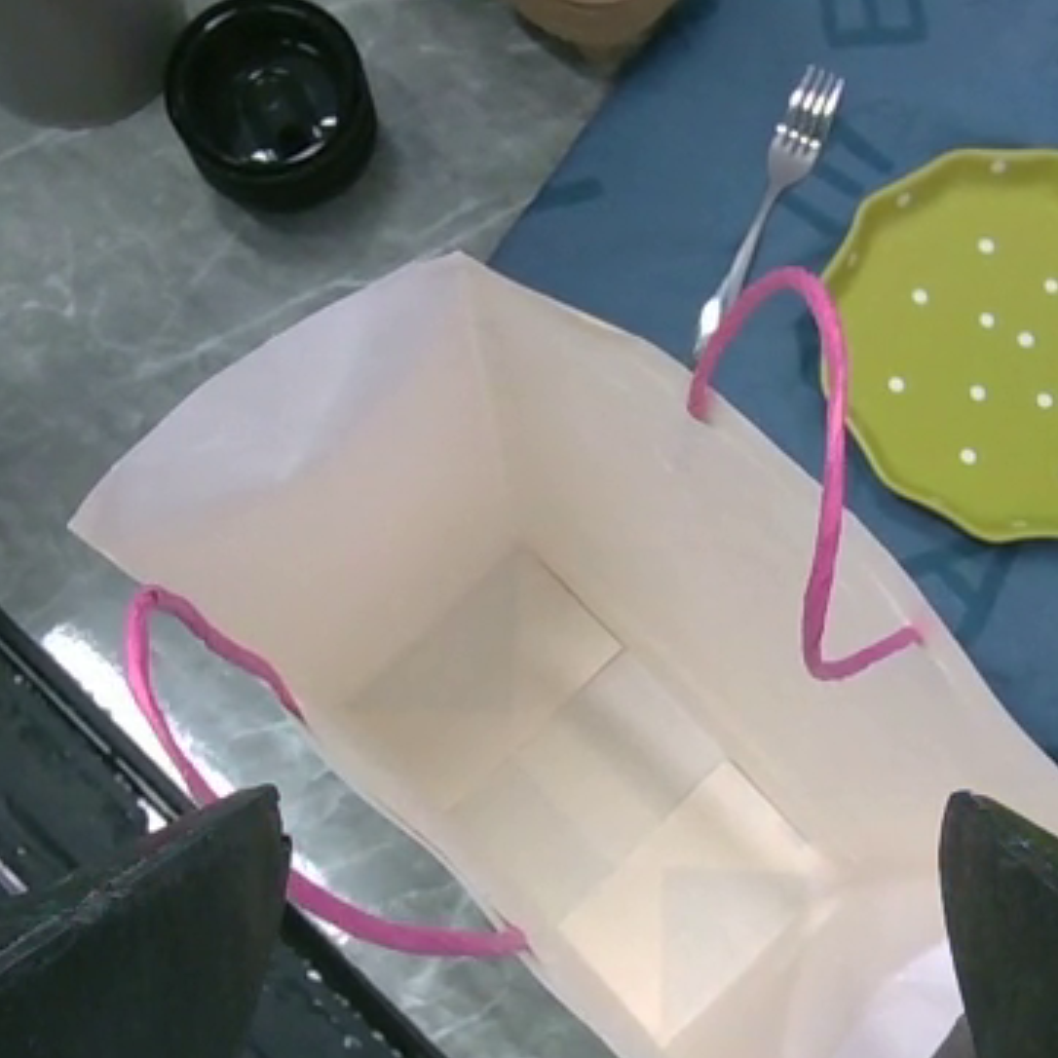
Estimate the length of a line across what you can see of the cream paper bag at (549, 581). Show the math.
Physical size: about 21.5 cm
Endpoints: (332, 309), (928, 1056)
Size in the image = sqrt((928 - 332)^2 + (1056 - 309)^2) = 956 px
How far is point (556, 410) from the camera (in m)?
0.33
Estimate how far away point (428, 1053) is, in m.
0.50
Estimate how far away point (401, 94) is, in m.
0.57
